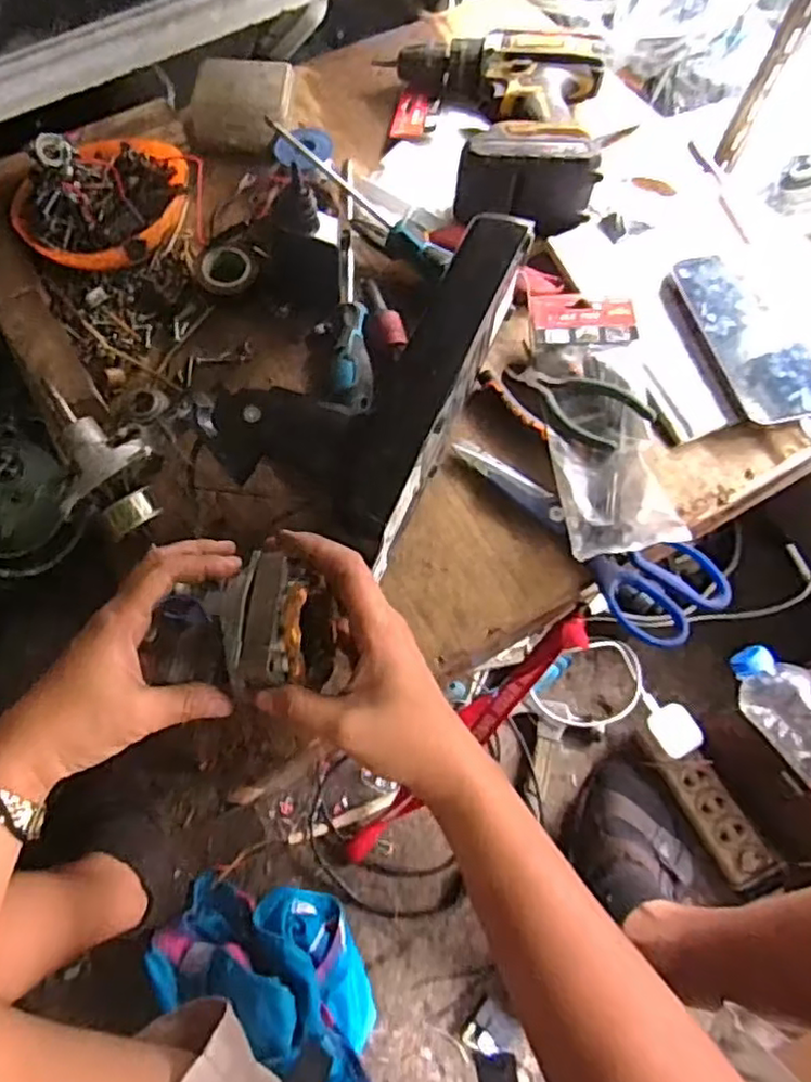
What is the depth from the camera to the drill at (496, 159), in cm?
65.8
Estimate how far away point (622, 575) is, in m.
0.499
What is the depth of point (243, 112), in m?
0.663
